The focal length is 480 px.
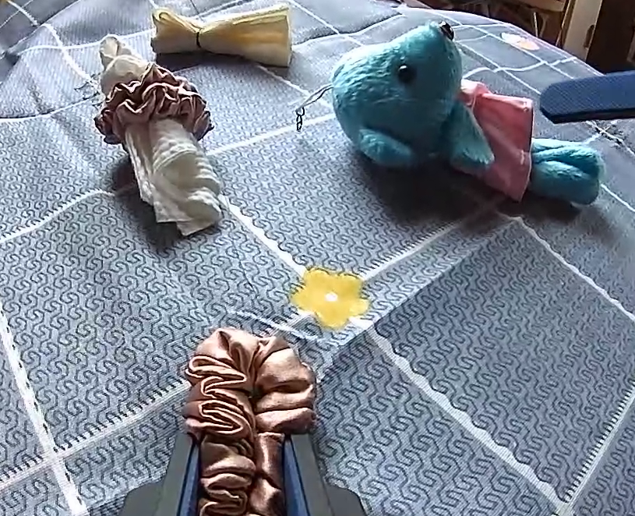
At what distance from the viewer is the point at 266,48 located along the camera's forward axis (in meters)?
0.32

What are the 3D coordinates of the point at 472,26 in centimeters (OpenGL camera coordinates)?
(19.3, 28.0, -50.7)

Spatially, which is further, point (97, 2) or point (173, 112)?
point (97, 2)

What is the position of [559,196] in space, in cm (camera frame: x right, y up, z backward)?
(12.9, 3.6, -23.1)

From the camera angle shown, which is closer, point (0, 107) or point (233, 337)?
point (233, 337)

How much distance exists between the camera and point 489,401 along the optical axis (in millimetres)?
140

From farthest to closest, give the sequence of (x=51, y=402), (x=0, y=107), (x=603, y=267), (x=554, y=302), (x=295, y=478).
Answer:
(x=0, y=107)
(x=603, y=267)
(x=554, y=302)
(x=51, y=402)
(x=295, y=478)

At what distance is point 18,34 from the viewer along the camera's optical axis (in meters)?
0.39

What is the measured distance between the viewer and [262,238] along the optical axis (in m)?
0.19

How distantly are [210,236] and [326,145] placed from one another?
9.4 cm

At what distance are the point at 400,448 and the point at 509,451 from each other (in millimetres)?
35

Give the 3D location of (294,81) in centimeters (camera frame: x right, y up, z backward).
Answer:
(-1.2, 11.9, -30.8)

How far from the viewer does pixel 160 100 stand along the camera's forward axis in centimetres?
19.3

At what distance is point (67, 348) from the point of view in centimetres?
13.6

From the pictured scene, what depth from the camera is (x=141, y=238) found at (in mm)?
179

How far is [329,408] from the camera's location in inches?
5.27

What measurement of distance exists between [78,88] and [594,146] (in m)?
0.37

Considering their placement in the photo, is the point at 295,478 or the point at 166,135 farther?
the point at 166,135

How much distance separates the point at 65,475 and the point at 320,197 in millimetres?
152

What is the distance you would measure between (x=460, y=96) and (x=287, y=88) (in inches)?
4.78

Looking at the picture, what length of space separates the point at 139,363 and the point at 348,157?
151 millimetres

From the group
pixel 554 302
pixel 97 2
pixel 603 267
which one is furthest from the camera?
pixel 97 2

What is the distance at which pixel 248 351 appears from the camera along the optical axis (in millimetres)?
126
